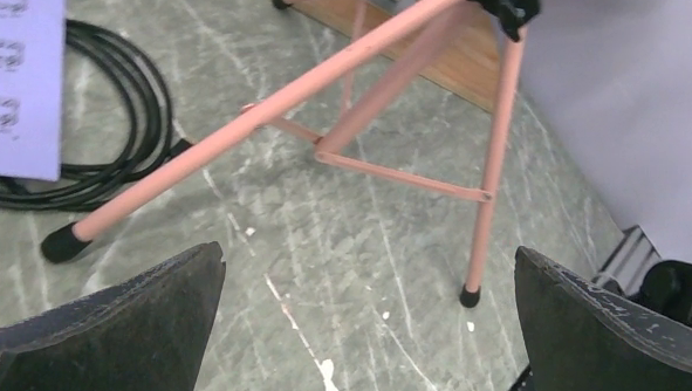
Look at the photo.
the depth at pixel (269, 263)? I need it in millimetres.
416 mm
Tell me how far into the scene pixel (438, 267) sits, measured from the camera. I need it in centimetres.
51.9 cm
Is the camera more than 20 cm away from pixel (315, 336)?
yes
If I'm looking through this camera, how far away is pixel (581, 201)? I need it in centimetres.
75.0 cm
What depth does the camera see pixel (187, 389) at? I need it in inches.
5.1 in
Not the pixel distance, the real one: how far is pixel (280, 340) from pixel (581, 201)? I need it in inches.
21.9 in
